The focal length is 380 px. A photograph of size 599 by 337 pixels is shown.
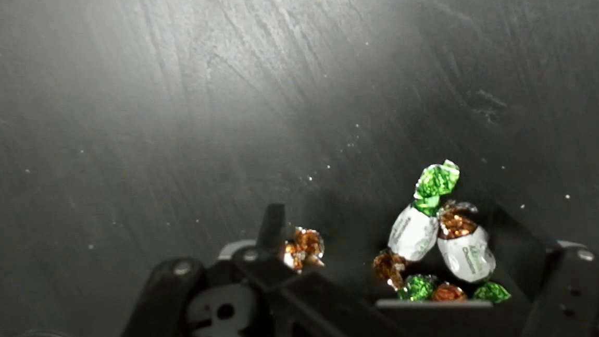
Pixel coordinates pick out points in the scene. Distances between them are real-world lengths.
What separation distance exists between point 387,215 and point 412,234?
0.88 inches

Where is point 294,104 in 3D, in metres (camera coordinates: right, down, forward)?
(-0.002, -0.029, 0.177)

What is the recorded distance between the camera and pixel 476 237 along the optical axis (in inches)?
6.18

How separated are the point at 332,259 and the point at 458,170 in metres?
0.074

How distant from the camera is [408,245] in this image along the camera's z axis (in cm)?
15.9

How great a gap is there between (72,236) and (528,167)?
0.240 m

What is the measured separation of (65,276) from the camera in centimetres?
23.3

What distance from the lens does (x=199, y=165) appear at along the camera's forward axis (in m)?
0.196

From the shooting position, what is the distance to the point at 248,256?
0.374 ft

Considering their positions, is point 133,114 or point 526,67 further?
point 133,114

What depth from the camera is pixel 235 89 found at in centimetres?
18.3

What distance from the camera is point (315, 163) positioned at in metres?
0.181

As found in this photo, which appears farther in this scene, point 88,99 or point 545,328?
point 88,99

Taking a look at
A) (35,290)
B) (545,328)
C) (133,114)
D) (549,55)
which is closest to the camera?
(545,328)

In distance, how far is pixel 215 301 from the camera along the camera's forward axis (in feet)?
0.365

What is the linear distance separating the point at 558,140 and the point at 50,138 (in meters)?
0.249

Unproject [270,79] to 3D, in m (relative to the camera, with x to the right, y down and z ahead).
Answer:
(-0.013, -0.041, 0.178)

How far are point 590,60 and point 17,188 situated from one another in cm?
29.2

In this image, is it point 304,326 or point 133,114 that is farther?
point 133,114

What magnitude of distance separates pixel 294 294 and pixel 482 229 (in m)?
0.106

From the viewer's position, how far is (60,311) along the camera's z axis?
0.240 m

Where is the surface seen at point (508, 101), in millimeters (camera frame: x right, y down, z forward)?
(87, -28, 155)

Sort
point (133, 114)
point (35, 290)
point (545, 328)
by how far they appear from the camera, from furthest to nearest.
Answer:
point (35, 290), point (133, 114), point (545, 328)
